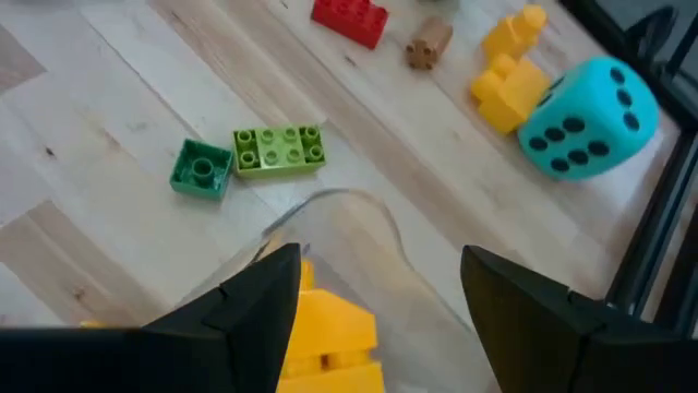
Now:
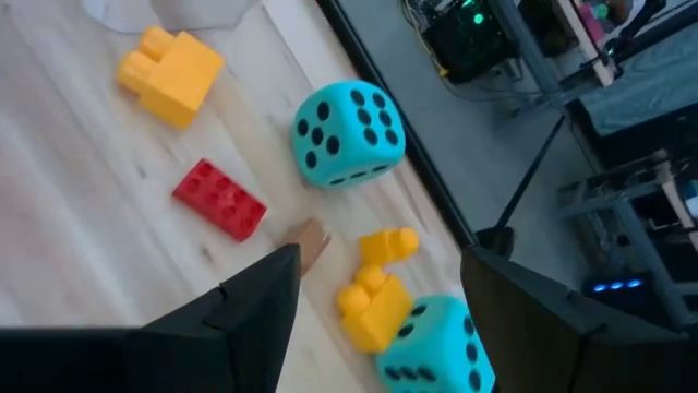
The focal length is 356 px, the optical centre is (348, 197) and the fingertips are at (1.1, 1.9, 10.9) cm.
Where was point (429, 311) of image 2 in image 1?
[567, 78]
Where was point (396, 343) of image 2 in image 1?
[536, 110]
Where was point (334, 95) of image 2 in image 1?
out of view
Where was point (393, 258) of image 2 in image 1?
[520, 40]
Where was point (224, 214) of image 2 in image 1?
[355, 22]
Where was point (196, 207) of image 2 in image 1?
[332, 27]
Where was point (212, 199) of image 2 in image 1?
[342, 9]
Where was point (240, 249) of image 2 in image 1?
[374, 55]
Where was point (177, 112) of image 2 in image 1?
out of view
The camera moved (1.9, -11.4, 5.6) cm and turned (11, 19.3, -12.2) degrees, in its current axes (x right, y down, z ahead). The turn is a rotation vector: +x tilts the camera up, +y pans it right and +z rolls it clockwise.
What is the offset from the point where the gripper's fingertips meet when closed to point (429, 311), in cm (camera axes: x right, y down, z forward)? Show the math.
Same point in image 1: (567, 78)
Lens distortion: small
Without the rotation = (567, 78) rotated by (-11, -19.3, 12.2) degrees = (432, 190)
Disparity in y = 190 - 311 = -121 px
Pixels from centre = 190 - 197 = -7 px
Depth = (focal length * move down - pixels from centre * move ahead) / disparity = (356 * (-11.4) - (-7) * 5.6) / (-121) = (-4058.4 - (-39.2)) / (-121) = -4019.2 / (-121) = 33.2 cm
Right of the camera = (x - centre x) * depth / focal length = (429 - 348) * 33.2 / 356 = 7.6 cm
Down from the camera = (y - centre y) * depth / focal length = (311 - 197) * 33.2 / 356 = 10.6 cm
From the fingertips = (right, down, depth) - fingertips = (7.6, 10.6, 33.2) - (1.1, 1.9, 10.9) = (6.5, 8.7, 22.3) cm
Between the fingers? no
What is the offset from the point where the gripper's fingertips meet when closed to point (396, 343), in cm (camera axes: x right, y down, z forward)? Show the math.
Same point in image 1: (536, 110)
Lens distortion: small
Without the rotation = (536, 110) rotated by (-11, -19.3, 12.2) degrees = (405, 210)
Disparity in y = 210 - 343 = -133 px
Pixels from centre = 210 - 197 = 13 px
Depth = (focal length * move down - pixels from centre * move ahead) / disparity = (356 * (-11.4) - 13 * 5.6) / (-133) = (-4058.4 - 72.8) / (-133) = -4131.2 / (-133) = 31.1 cm
Right of the camera = (x - centre x) * depth / focal length = (396 - 348) * 31.1 / 356 = 4.2 cm
Down from the camera = (y - centre y) * depth / focal length = (343 - 197) * 31.1 / 356 = 12.8 cm
From the fingertips = (right, down, depth) - fingertips = (4.2, 12.8, 31.1) - (1.1, 1.9, 10.9) = (3.1, 10.9, 20.2) cm
Between the fingers? no
